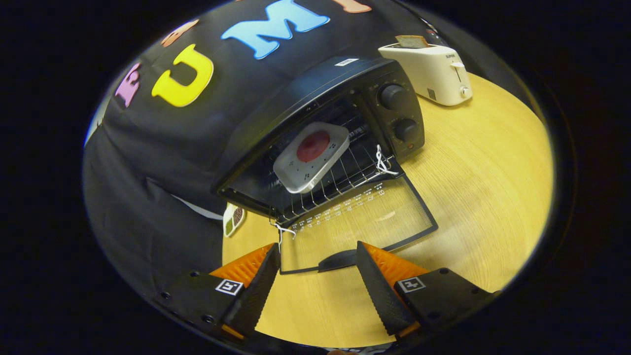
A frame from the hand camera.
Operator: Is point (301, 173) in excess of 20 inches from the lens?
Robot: Nope.
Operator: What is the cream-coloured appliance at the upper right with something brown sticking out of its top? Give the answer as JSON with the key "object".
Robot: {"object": "toaster"}
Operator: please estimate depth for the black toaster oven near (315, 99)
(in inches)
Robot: 5.6
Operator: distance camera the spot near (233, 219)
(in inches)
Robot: 19.5
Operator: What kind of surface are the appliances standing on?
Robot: They are standing on a light wood-coloured table.
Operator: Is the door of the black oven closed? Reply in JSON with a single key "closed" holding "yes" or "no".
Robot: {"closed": "no"}
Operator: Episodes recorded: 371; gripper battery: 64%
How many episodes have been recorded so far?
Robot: 371 episodes
